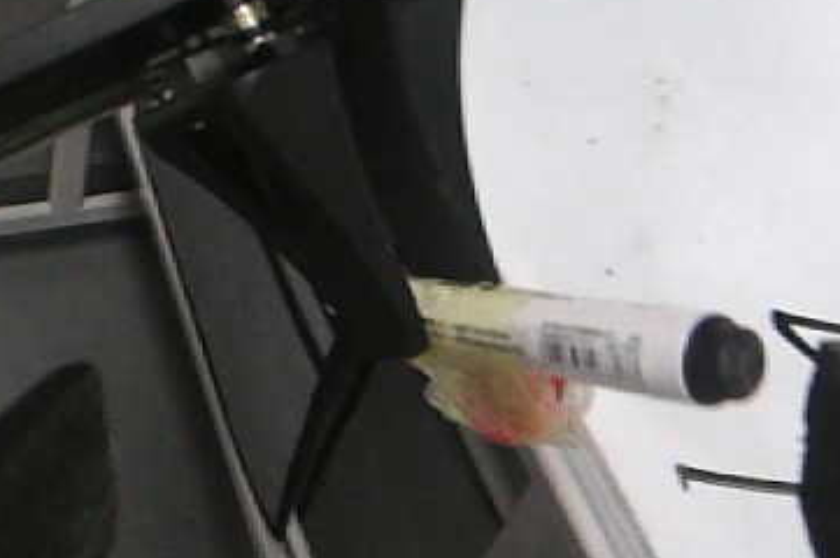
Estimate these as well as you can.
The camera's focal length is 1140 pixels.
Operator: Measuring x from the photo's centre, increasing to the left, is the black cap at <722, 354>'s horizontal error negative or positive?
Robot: Negative
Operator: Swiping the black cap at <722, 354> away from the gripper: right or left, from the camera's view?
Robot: Right
